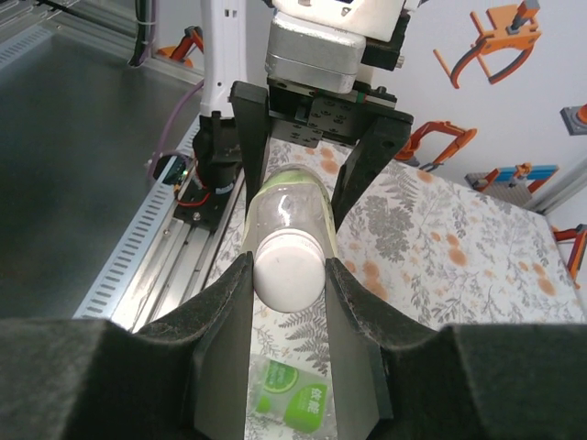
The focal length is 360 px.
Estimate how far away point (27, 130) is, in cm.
57.2
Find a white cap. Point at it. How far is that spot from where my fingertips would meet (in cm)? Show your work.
Where the fingertips would meet: at (291, 265), depth ≈ 14.9 cm
White cap: at (288, 270), depth ≈ 13.8 cm
Forward = object depth - fingertip depth = 13.8 - 14.9 = -1.1 cm
Right of the fingertips ≈ -0.1 cm
Down from the fingertips ≈ 0.1 cm
Total distance = √(forward² + right² + down²) = √((-1.1)² + (-0.1)² + 0.1²) = 1.1 cm
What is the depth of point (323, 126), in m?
0.25
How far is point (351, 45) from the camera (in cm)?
15.1
